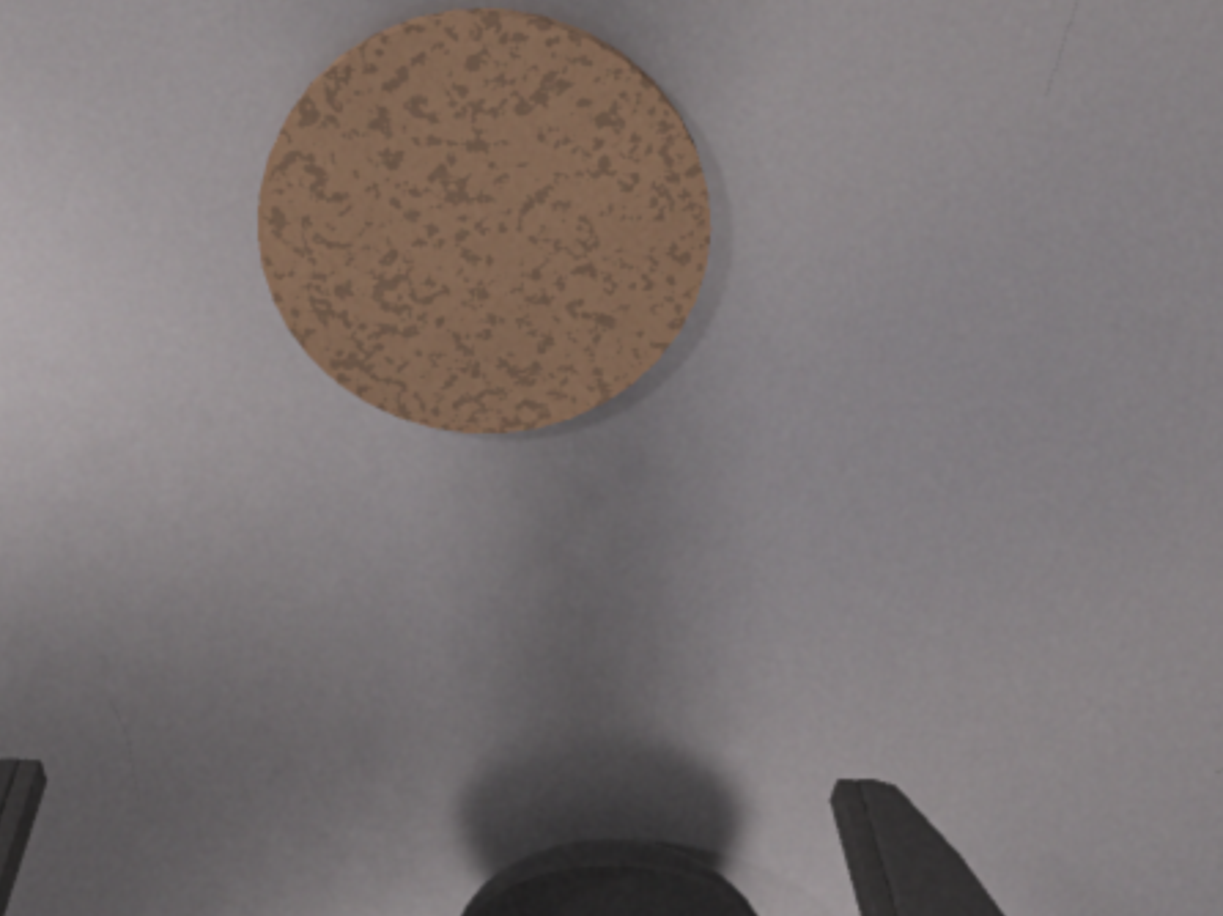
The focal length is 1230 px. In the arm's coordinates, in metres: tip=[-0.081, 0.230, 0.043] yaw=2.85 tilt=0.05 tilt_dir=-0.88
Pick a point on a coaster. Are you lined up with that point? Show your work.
Coaster: at (483, 220)
Spot straight below the gripper: (477, 255)
Offset right in the image ≈ 0.001 m
Offset up in the image ≈ 0.008 m
Image right, in the arm's axes = (cos(yaw), sin(yaw)) = (cos(2.85), sin(2.85)) = (-0.958, 0.287)
Image up, in the arm's axes = (-sin(yaw), cos(yaw)) = (-0.287, -0.958)
Move = offset right · image right + offset up · image up = 0.001 · (-0.958, 0.287) + 0.008 · (-0.287, -0.958) = (-0.003, -0.007) m
Target = tip + move = (-0.081, 0.230) + (-0.003, -0.007) = (-0.084, 0.223) m
Length of the move = √((-0.003)² + (-0.007)²) = 0.008 m
Lined up (within 0.02 m)? 0.008 < 0.02, so yes
